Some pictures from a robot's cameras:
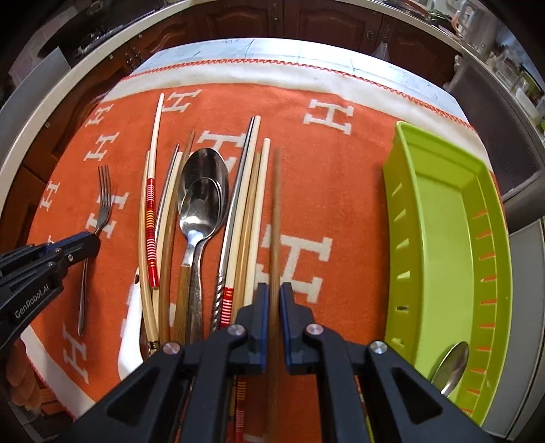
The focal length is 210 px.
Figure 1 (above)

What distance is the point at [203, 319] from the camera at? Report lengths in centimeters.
12.3
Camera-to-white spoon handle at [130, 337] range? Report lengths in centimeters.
10.5
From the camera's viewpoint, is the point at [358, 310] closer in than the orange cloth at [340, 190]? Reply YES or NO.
YES
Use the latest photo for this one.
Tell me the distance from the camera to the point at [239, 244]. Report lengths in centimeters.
13.6
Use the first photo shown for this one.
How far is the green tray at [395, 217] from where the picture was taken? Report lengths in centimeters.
13.0
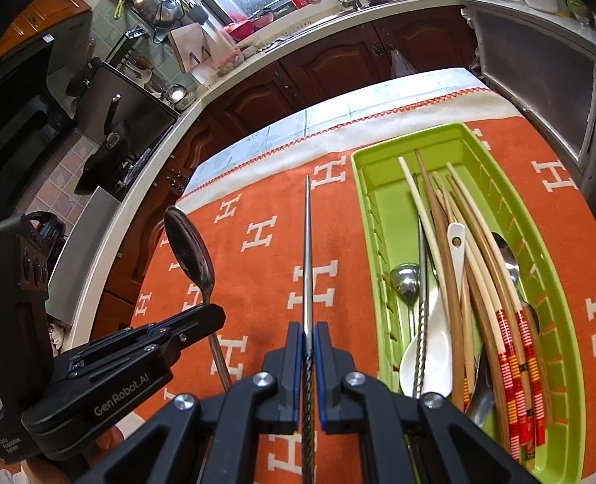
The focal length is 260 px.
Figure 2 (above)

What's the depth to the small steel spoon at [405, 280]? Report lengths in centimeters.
17.8
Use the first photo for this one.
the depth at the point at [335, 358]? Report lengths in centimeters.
6.0
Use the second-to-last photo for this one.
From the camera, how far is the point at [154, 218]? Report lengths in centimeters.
14.3
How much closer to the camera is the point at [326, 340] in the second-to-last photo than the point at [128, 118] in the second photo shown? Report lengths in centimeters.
69.7
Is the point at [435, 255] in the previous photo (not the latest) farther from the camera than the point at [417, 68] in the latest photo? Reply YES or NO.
NO
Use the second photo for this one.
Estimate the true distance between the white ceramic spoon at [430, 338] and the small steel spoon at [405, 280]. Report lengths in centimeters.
5.1
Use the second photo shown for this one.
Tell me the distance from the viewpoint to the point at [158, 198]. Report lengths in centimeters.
63.7
